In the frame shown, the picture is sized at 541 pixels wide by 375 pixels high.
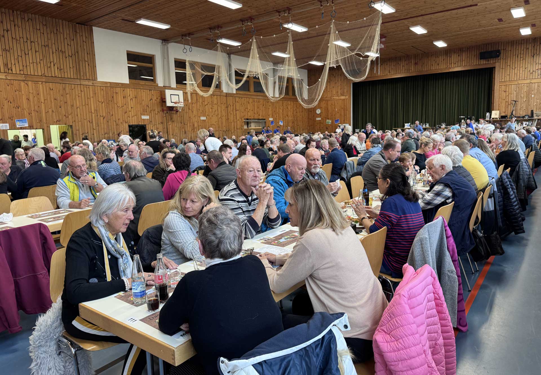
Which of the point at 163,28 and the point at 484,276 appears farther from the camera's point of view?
the point at 163,28

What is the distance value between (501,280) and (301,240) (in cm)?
324

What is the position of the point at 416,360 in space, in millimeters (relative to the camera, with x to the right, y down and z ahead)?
(611, 724, 1557)

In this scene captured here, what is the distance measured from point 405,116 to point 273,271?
20.8m

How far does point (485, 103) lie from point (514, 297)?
17.4 metres

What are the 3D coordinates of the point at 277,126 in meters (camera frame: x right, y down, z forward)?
(0.38, -3.38, 20.55)

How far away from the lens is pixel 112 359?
278cm

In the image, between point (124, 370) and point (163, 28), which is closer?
point (124, 370)

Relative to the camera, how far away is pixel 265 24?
12.9 m

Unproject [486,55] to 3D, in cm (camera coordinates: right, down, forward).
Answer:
(988, -603, 1705)

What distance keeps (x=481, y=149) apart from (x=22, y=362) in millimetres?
6856

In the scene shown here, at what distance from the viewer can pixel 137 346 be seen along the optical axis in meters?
1.71

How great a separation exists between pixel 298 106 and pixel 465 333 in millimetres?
19938

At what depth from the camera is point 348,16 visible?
1223 cm

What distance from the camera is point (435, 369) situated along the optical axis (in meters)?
1.66

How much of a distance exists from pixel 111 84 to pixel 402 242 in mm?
13057

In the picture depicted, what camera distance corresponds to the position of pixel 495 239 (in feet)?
14.1

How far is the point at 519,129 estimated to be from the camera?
10.4m

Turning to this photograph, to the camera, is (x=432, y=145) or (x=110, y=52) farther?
(x=110, y=52)

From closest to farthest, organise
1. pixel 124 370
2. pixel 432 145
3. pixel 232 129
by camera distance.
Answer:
1. pixel 124 370
2. pixel 432 145
3. pixel 232 129

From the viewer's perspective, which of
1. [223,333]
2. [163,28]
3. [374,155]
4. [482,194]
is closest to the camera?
[223,333]

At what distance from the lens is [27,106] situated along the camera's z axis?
11406 mm

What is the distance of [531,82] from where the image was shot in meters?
16.3
